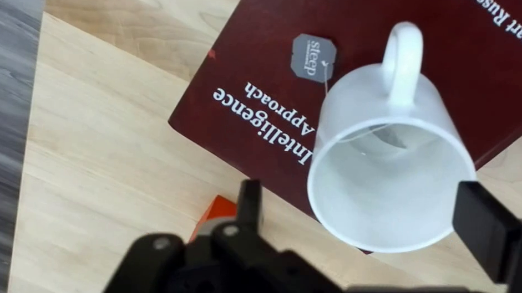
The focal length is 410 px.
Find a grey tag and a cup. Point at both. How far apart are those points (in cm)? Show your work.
Grey tag: pixel (313, 48), depth: about 25.2 cm
Cup: pixel (391, 162), depth: about 26.4 cm
Offset across the image: about 8.8 cm
Depth offset = 26.4 - 25.2 = 1.2 cm
Total distance = sqrt(offset across the image^2 + depth offset^2) = sqrt(8.8^2 + 1.2^2) = 8.9 cm
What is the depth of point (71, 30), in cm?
30.8
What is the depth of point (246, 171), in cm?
30.7
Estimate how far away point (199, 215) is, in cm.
39.1
